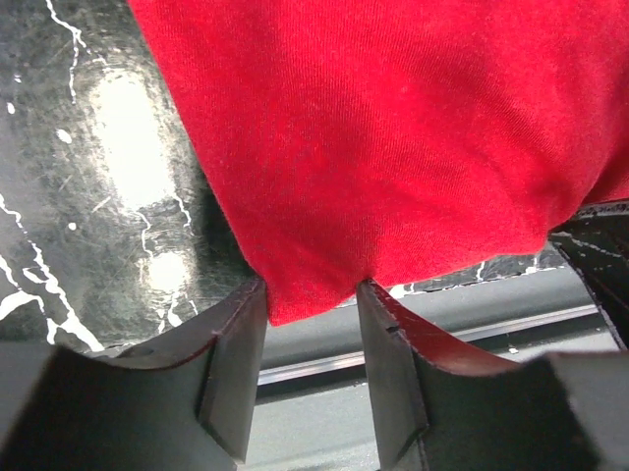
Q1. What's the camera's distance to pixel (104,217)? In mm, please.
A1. 130 millimeters.

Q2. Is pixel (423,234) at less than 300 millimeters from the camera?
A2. Yes.

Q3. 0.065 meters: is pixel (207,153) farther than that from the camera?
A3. Yes.

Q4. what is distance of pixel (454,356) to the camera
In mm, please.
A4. 76 millimeters.

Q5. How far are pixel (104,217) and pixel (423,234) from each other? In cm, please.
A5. 11.1 centimeters.

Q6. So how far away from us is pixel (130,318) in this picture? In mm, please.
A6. 146 millimeters.

